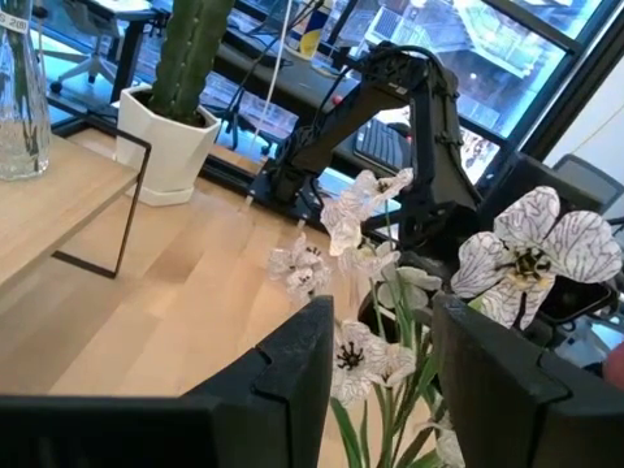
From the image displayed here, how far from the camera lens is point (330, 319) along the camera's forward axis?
9.2cm

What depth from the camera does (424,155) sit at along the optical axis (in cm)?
42.5

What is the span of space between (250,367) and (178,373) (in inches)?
16.43

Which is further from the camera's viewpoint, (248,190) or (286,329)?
(248,190)

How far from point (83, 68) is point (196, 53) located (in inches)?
93.82

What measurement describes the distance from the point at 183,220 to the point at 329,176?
18.84 inches

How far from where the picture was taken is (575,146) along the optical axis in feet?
10.469

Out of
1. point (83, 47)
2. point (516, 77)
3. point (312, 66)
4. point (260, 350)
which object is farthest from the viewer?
point (516, 77)

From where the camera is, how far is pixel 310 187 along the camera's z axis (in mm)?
865

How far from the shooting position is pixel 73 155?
411mm

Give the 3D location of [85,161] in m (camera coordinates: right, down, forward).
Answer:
(-0.216, -0.069, 0.412)

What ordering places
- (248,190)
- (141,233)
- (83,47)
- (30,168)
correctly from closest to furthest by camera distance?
(30,168) < (141,233) < (248,190) < (83,47)

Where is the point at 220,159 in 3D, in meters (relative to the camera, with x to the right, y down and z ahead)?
(-0.180, -0.148, 0.846)

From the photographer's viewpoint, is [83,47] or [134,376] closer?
[134,376]

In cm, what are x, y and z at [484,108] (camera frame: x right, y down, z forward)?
(137.4, -99.9, 328.4)

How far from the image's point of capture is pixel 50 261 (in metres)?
0.489

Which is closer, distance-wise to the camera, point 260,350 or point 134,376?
point 260,350

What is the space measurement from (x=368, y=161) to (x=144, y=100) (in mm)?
595

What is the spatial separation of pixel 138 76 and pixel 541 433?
232.6 cm

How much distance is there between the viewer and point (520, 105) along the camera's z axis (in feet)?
10.581

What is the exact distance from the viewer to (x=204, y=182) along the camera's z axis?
779 millimetres

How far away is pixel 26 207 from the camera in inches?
12.98

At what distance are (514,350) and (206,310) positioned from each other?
1.627ft
